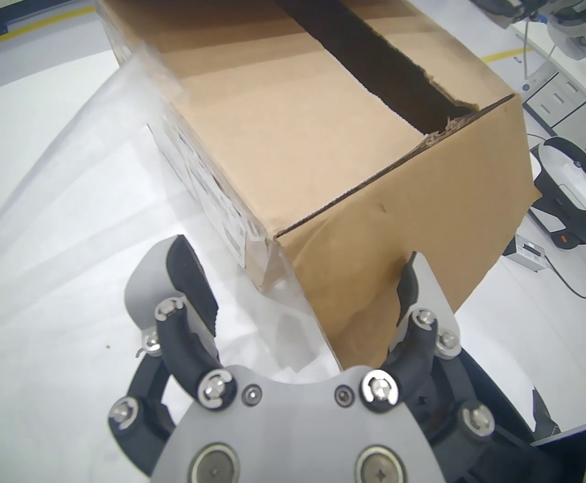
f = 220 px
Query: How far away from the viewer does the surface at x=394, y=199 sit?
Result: ~4.6 inches
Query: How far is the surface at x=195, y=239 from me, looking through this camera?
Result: ~9.7 inches
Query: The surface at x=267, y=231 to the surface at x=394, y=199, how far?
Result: ~2.9 inches
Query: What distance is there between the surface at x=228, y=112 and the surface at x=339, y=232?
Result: ~3.2 inches
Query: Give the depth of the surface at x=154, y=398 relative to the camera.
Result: ~2.7 inches
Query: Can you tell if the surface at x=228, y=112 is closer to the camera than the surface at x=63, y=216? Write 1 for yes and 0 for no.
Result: 1
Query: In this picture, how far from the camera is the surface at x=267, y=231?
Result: ~3.6 inches
